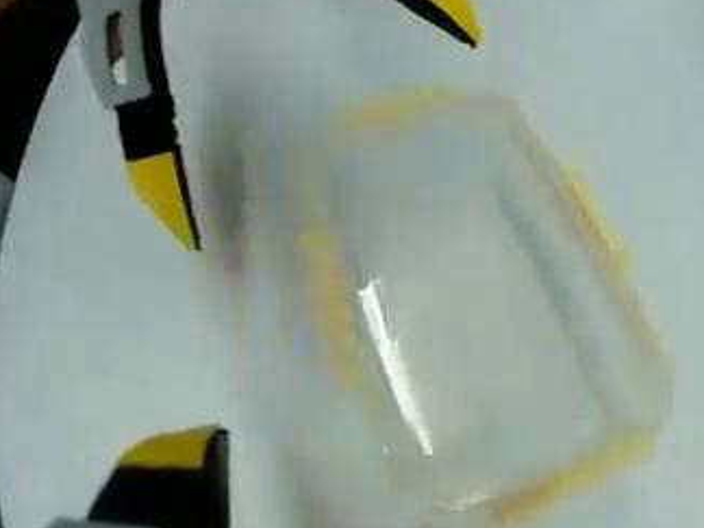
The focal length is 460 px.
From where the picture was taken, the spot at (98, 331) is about 25 cm away.
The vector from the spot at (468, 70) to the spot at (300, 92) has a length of 12 cm.
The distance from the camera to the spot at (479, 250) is 24 cm.
